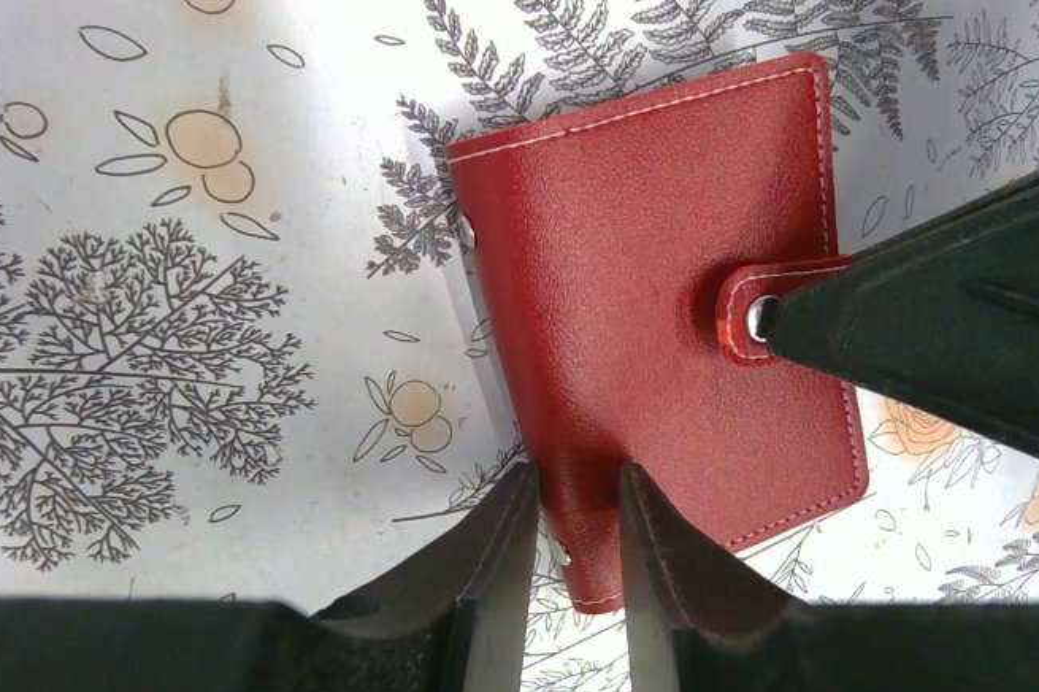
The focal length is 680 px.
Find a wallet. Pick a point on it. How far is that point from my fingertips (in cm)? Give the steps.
Where the fingertips would meet: at (578, 474), depth ≈ 14.9 cm
Wallet: at (647, 202), depth ≈ 13.5 cm
Forward = object depth − fingertip depth = 13.5 − 14.9 = -1.4 cm
Right of the fingertips ≈ 1.4 cm
Down from the fingertips ≈ -5.5 cm
Straight-line distance = √(forward² + right² + down²) = √((-1.4)² + 1.4² + (-5.5)²) = 5.8 cm
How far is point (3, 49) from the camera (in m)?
0.103
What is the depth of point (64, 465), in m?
0.116
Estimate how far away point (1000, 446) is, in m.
0.223
